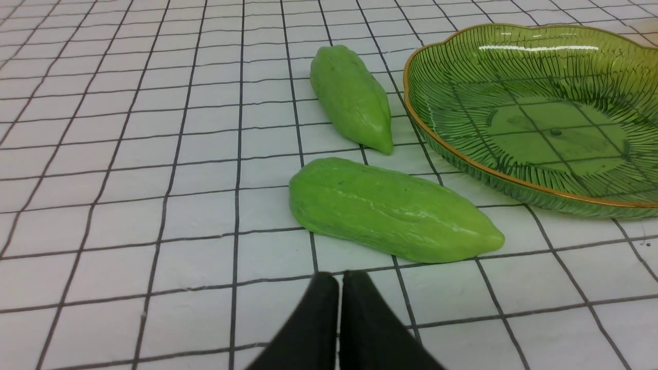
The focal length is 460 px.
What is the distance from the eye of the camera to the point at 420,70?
1.280ft

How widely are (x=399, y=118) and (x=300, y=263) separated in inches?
6.76

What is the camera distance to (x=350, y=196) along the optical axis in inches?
10.16

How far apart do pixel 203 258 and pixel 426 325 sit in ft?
0.425

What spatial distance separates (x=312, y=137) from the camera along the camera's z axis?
359 mm

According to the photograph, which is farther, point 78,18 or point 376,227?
point 78,18

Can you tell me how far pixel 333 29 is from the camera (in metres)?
0.510

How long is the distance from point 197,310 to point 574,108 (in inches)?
13.29

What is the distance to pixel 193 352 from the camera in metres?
0.225

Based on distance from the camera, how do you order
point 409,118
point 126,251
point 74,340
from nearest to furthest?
point 74,340 < point 126,251 < point 409,118

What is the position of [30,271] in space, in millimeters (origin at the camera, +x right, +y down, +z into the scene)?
(-168, 45, 260)

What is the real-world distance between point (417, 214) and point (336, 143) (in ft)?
0.404

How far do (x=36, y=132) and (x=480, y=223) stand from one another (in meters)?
0.333

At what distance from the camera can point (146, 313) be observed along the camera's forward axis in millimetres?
241

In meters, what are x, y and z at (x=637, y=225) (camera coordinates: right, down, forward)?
(0.191, 0.022, 0.291)

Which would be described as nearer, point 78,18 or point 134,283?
point 134,283

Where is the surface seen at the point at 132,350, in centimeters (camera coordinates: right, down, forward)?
(-9.6, 7.7, 22.6)

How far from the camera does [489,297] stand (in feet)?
0.819

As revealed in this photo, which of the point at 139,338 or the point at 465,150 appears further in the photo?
the point at 465,150

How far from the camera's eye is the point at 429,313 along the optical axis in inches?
9.54

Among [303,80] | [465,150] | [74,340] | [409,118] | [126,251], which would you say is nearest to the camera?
[74,340]

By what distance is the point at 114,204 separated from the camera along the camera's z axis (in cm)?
30.1

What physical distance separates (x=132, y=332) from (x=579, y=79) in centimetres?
40.7
